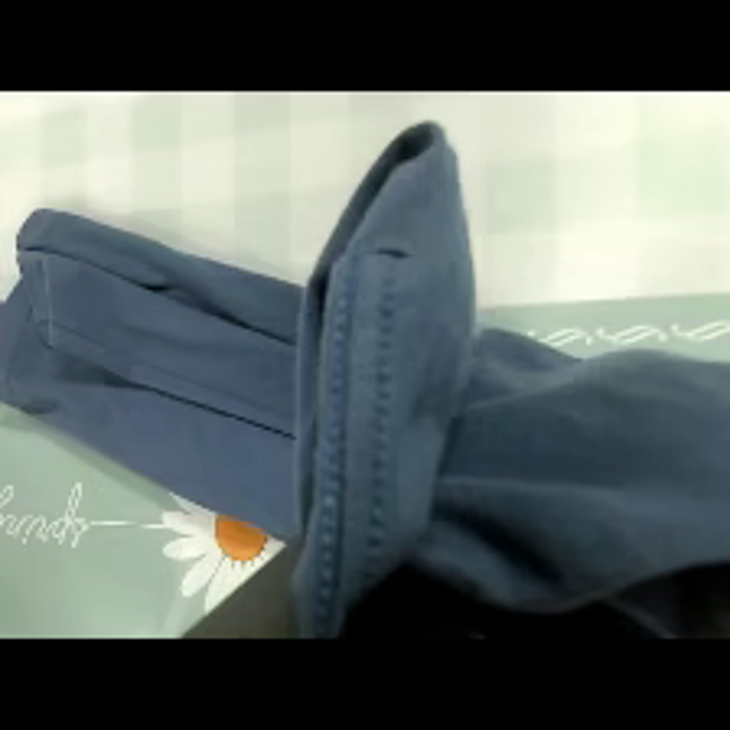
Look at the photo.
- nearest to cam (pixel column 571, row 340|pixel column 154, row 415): pixel column 571, row 340
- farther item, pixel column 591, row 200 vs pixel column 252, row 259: pixel column 252, row 259
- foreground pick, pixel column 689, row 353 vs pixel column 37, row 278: pixel column 689, row 353
